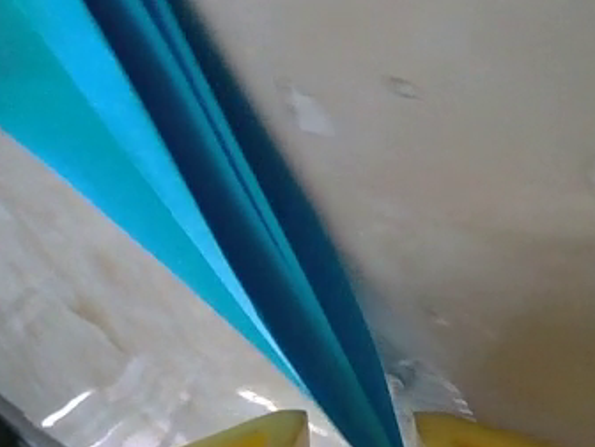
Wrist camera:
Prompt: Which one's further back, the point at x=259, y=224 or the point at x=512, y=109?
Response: The point at x=259, y=224 is more distant.

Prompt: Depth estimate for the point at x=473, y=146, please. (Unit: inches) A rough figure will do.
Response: Estimated at 3 inches.

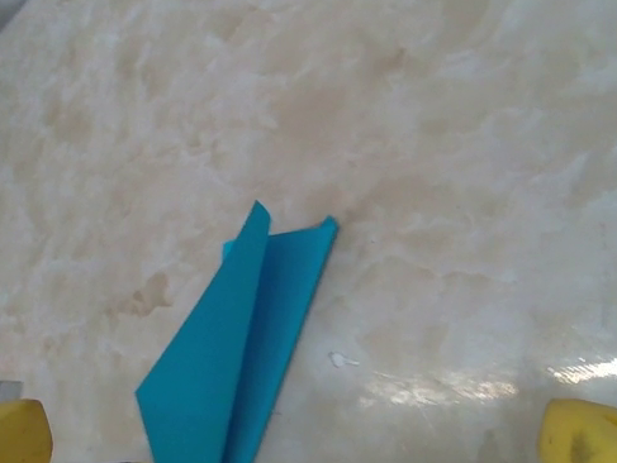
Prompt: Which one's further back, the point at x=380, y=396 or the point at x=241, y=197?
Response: The point at x=241, y=197 is more distant.

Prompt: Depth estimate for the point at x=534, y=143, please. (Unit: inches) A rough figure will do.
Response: Estimated at 8 inches.

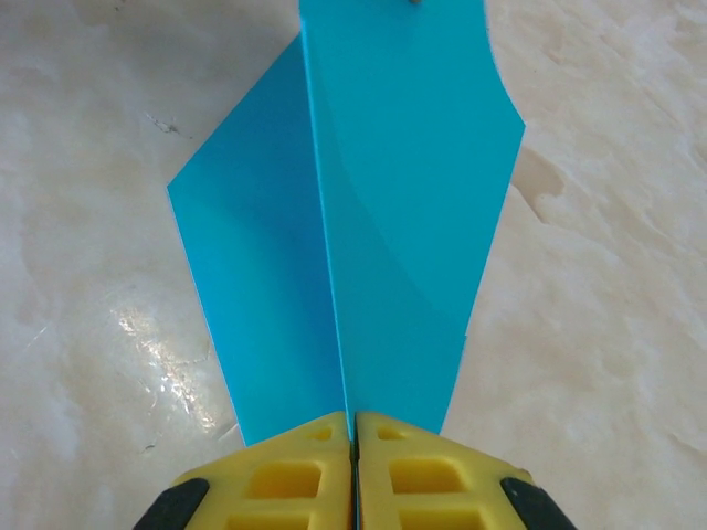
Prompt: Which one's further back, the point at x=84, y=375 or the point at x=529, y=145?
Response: The point at x=529, y=145 is more distant.

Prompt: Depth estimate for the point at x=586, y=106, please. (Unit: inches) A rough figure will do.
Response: Estimated at 8 inches.

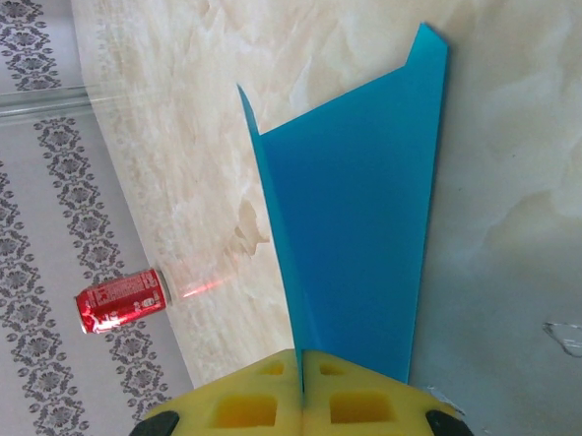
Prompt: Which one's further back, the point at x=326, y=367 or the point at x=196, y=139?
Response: The point at x=196, y=139 is more distant.

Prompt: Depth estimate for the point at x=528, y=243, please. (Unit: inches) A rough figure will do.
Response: Estimated at 3 inches.

